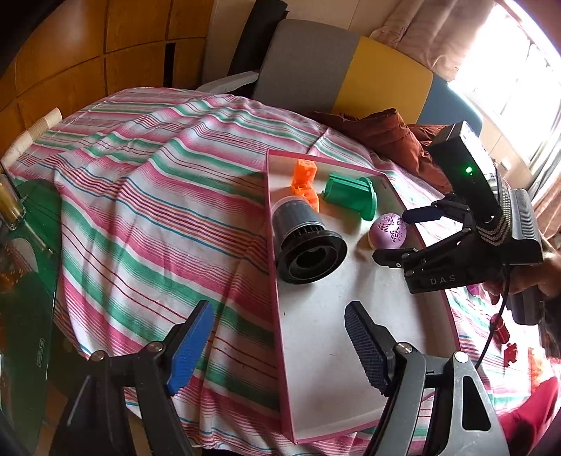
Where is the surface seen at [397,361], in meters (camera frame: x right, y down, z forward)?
(0.046, 0.045, 0.065)

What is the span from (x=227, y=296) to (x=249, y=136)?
0.892 feet

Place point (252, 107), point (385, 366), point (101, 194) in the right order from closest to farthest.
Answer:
point (385, 366) < point (101, 194) < point (252, 107)

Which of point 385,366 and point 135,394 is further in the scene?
point 135,394

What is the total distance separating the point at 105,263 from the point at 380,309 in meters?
0.27

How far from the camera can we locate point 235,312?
15.7cm

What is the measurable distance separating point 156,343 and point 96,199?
0.23 metres

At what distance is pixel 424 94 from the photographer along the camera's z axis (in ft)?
2.01

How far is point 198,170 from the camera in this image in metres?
0.25

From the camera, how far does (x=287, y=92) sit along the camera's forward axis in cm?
79.6

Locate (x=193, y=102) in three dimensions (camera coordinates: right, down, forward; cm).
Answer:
(-18.1, -30.2, 35.9)

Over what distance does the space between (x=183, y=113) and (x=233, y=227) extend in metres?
0.31

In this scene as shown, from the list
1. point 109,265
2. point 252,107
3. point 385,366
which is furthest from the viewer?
point 252,107

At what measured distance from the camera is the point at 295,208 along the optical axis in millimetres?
180

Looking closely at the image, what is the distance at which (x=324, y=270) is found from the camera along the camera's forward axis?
180 mm

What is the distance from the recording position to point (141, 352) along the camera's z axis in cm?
6.4

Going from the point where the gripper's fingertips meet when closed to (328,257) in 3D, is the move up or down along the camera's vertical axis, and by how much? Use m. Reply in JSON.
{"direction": "up", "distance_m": 0.025}

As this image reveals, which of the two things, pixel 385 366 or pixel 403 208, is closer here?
pixel 385 366

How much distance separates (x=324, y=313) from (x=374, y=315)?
5.4 cm

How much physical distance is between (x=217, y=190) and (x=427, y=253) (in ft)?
0.74

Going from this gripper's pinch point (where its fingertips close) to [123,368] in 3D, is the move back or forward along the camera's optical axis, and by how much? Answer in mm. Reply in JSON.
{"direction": "back", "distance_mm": 73}

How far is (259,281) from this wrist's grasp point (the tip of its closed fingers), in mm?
50

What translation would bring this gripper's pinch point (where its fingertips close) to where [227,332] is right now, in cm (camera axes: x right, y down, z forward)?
(-3.7, 2.8, 1.5)

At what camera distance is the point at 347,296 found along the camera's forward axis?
19.0 centimetres

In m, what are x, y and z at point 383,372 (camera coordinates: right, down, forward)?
(0.039, 0.047, 0.063)

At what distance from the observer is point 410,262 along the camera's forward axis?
0.16 metres

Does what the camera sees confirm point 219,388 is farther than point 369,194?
No
